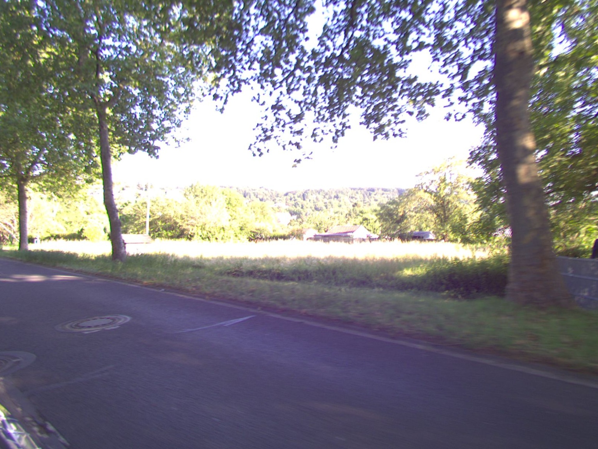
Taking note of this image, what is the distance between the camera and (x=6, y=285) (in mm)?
10443

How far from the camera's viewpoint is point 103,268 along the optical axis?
42.4ft

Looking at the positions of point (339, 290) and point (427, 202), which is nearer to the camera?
point (339, 290)

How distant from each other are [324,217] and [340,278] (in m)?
53.5

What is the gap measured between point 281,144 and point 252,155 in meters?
0.84

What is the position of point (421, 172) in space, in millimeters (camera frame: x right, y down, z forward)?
(14811, -6150, 46480)

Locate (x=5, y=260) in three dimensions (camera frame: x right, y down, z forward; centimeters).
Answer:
(-1418, 169, 1914)

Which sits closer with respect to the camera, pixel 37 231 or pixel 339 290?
pixel 339 290

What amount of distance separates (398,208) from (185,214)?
98.8 ft

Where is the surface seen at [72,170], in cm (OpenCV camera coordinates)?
(-1385, -324, 2418)

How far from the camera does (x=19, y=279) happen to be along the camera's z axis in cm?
1146

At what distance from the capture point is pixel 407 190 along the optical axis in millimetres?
49750

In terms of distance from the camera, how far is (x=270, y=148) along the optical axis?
1020cm

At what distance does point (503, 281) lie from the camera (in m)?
14.9

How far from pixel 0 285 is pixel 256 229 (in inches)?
2027

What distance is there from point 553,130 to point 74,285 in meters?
15.2

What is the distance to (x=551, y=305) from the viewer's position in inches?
556

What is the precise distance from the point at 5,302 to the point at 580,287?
1588cm

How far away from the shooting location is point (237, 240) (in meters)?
60.3

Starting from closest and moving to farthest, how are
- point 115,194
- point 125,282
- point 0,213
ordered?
point 125,282 → point 115,194 → point 0,213

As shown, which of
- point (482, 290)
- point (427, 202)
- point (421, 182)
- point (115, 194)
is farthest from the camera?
point (427, 202)

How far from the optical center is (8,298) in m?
8.45

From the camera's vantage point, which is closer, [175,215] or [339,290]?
[339,290]
